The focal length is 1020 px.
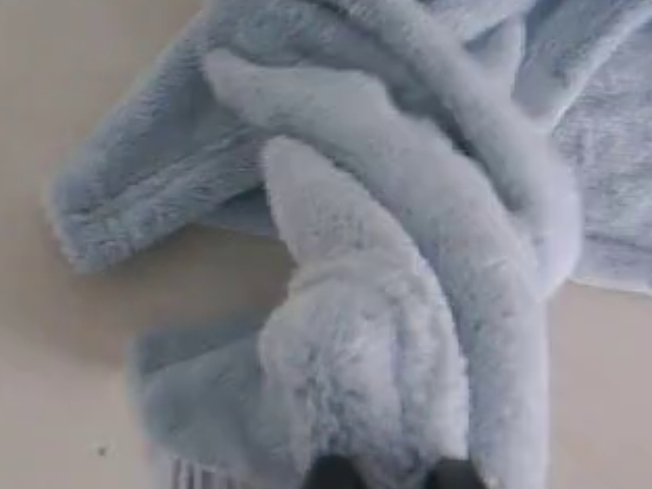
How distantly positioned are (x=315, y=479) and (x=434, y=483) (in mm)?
13

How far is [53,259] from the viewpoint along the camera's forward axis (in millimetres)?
406

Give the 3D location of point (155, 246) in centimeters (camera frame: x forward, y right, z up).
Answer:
(41.2, -6.7, -0.1)

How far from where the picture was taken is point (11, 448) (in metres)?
0.383

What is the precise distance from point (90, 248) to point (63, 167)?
0.031 m

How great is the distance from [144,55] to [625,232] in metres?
0.214

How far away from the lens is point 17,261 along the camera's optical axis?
0.404 metres

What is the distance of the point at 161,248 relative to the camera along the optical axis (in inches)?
16.22

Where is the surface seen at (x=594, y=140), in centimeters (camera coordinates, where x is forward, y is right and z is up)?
(42.9, 11.4, 4.4)

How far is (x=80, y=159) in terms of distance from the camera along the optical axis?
38.4 cm

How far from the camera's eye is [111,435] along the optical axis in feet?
1.272

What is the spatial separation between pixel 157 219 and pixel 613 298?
0.191 m

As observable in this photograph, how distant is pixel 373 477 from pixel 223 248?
307 millimetres

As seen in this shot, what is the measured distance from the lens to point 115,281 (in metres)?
0.406

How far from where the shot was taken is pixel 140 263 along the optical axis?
40.9cm

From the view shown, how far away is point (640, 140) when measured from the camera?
1.424 ft

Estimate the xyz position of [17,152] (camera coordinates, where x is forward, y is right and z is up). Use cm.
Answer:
(41.7, -12.1, 3.6)
